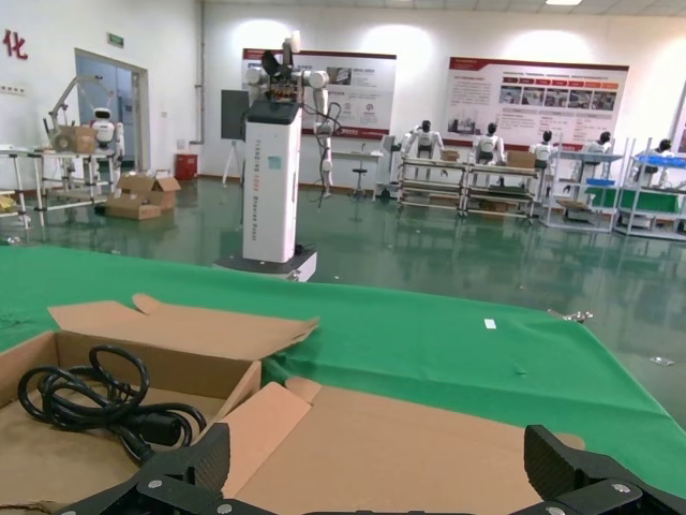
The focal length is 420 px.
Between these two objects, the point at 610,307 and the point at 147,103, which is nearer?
the point at 610,307

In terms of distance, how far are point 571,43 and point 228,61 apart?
5.226 metres

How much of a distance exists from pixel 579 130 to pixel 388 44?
3181 millimetres

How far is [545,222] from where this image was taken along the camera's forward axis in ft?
19.226

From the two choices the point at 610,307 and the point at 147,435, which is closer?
the point at 147,435

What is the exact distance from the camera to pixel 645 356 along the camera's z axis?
237.8 centimetres

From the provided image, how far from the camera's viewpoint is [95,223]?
4.267 metres

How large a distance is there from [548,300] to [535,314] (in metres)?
2.654

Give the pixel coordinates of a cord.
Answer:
(95, 403)

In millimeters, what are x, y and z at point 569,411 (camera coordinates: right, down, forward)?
(257, 173, 476)

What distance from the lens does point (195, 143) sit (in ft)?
23.111

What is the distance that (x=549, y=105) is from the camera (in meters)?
6.298

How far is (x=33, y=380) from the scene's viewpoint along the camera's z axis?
1.423 ft

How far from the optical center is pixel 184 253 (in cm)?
358.4

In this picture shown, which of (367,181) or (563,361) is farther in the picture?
(367,181)

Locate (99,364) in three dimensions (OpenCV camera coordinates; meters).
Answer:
(-0.253, 0.107, 0.428)

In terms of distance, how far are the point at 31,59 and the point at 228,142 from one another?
2902mm

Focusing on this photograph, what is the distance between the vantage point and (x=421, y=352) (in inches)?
23.16
